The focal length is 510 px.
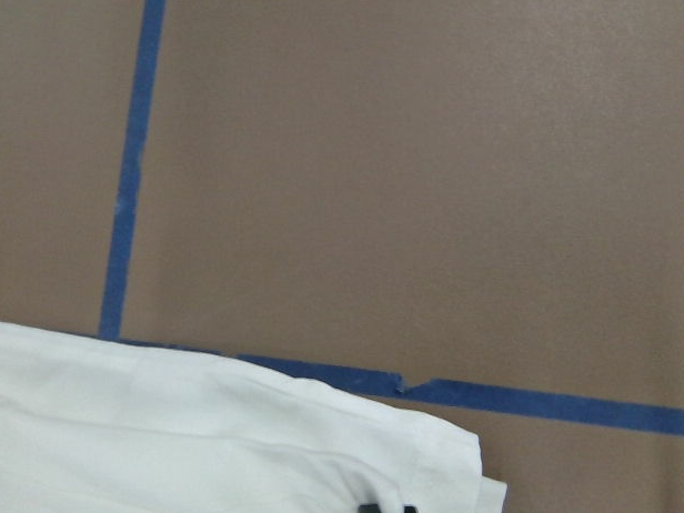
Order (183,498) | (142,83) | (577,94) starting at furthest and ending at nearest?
(142,83) → (577,94) → (183,498)

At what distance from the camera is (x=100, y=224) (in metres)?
0.226

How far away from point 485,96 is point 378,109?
4.4 centimetres

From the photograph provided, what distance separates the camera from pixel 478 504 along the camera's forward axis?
16.9 cm

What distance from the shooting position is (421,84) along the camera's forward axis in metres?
0.215

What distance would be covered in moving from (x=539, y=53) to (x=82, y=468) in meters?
0.240

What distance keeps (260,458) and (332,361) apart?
0.154 feet

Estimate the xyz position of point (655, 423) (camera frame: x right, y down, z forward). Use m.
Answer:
(0.116, 0.062, 0.189)

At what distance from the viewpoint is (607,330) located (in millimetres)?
195

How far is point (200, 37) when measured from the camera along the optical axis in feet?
0.755

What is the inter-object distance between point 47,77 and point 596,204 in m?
0.247

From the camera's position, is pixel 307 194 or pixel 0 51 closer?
pixel 307 194

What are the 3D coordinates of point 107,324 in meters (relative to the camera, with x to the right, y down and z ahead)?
(-0.101, 0.029, 0.220)

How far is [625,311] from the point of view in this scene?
19.5 cm

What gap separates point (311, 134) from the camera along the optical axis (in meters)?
0.219

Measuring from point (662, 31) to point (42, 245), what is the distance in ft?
0.907

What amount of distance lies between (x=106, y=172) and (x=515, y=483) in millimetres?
212

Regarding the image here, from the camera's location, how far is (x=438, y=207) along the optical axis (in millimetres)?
208

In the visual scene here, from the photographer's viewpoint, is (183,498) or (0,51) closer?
(183,498)

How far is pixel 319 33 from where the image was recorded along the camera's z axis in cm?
22.3

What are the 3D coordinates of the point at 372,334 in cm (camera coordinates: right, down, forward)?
(1.2, 3.1, 20.6)

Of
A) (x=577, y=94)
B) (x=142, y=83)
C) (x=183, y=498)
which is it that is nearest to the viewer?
(x=183, y=498)

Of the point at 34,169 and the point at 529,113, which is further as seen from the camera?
the point at 34,169
